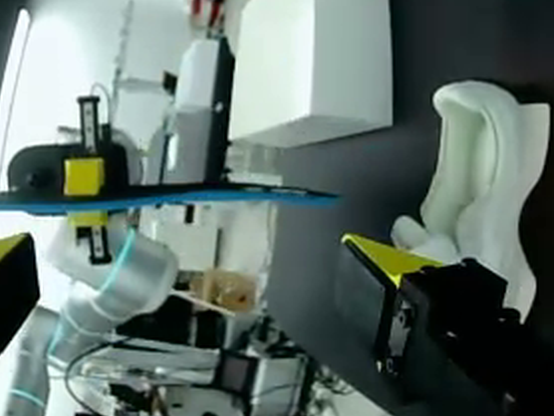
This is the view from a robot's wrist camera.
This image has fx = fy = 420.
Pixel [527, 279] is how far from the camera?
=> 0.36 metres.
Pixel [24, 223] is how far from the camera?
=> 4.38 metres.
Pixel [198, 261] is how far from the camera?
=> 4.07 metres.
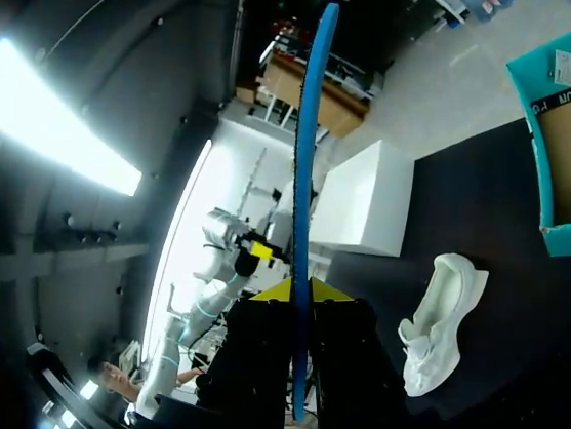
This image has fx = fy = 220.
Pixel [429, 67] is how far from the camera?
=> 1.63 metres.
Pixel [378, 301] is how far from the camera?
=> 0.53 metres.
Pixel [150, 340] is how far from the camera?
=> 4.04 metres.
